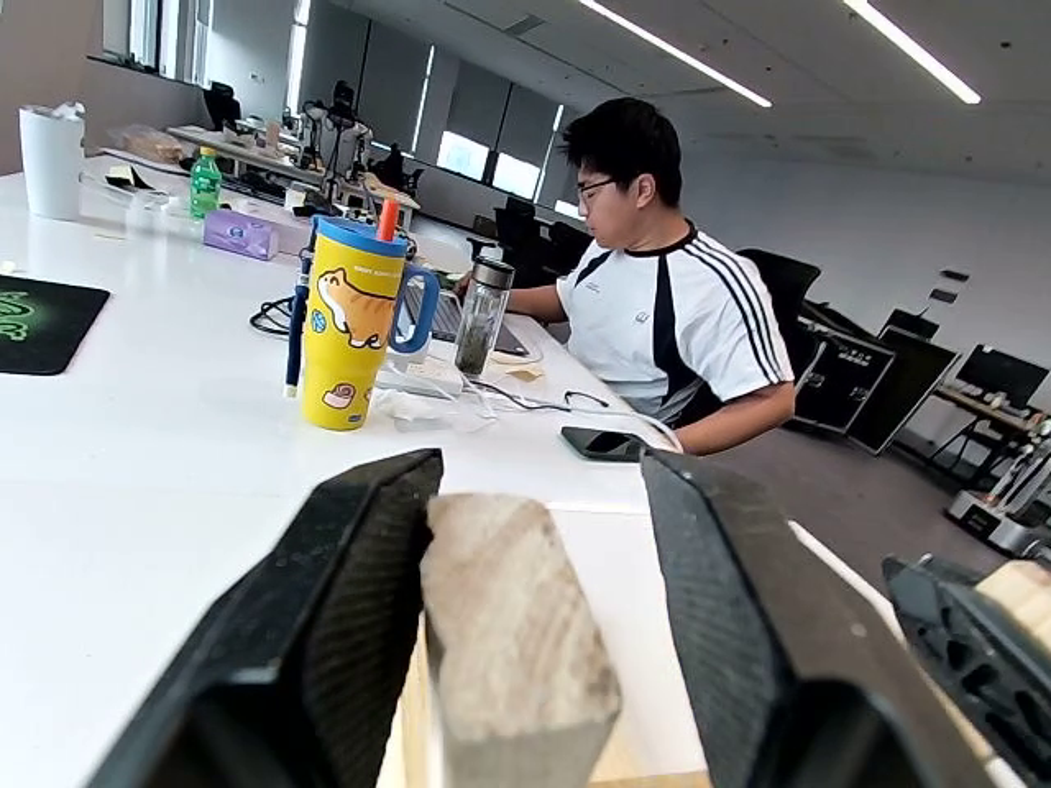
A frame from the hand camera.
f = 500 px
The physical length of the yellow cup near 358,271 comes to roughly 206 millimeters.
The yellow cup near 358,271 is approximately 135 millimeters in width.
The z-distance from the camera to the yellow cup near 358,271 is 477 millimeters.
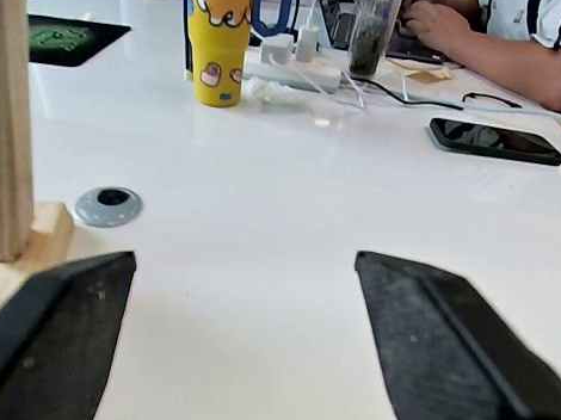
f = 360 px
The round metal grommet near 105,208 is approximately 58 millimeters in width.
The z-distance from the camera to the round metal grommet near 105,208 is 332 millimeters.
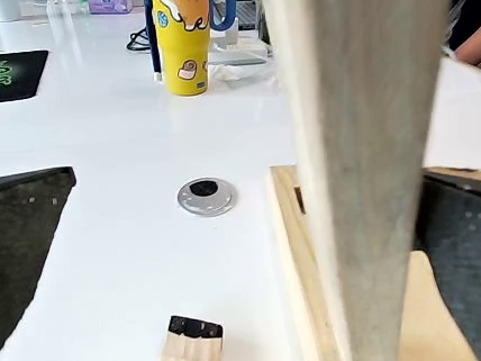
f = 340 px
The metal grommet near 208,197 is approximately 52 millimeters in width.
The z-distance from the camera to the metal grommet near 208,197 is 315 millimeters.
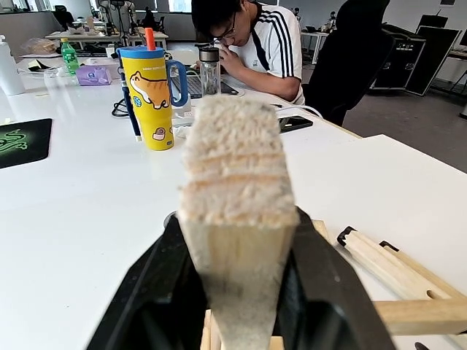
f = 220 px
The z-distance from the camera to the yellow cup near 147,69 is 437 millimeters.
